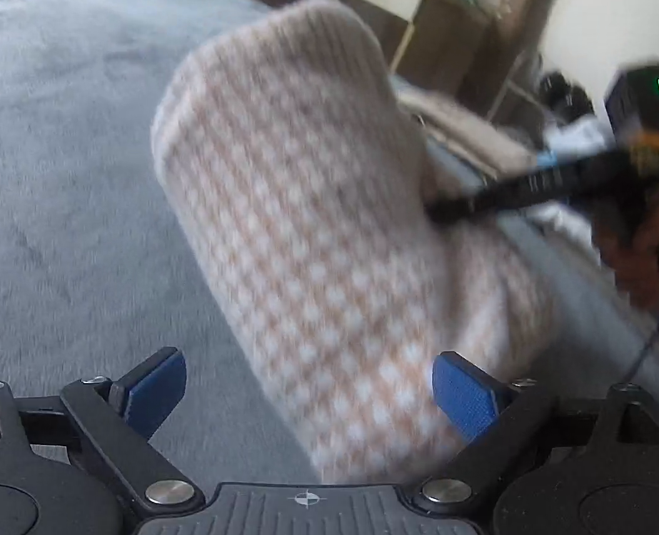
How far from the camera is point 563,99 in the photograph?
4.179 ft

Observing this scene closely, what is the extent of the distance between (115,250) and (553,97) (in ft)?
4.599

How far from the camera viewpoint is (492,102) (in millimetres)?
1503

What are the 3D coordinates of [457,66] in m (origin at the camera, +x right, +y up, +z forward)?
(0.465, 0.710, 1.520)

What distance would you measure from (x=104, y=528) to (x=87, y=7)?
3.134ft

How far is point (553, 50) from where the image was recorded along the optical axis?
1.397 m

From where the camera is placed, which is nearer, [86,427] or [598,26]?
[86,427]

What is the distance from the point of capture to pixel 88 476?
6.2 cm

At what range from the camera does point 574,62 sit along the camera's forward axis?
53.70 inches

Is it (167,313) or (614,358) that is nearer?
(167,313)

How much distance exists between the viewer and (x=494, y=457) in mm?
73

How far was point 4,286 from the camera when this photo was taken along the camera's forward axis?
24.1cm

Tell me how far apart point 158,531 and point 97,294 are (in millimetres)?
245

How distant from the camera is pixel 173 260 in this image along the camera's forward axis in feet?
1.011

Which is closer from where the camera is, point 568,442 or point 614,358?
point 568,442

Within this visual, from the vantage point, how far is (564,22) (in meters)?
1.335

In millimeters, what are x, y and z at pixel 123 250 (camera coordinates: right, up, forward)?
(-141, 11, 299)

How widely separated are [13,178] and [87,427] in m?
0.332

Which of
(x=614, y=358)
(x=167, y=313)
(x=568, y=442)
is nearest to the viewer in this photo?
(x=568, y=442)

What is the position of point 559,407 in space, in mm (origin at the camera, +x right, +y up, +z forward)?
(50, -31, 91)

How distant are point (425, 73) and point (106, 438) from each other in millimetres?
1602

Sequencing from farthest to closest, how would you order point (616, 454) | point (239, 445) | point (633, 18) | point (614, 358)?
point (633, 18), point (614, 358), point (239, 445), point (616, 454)

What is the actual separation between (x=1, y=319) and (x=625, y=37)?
5.840ft
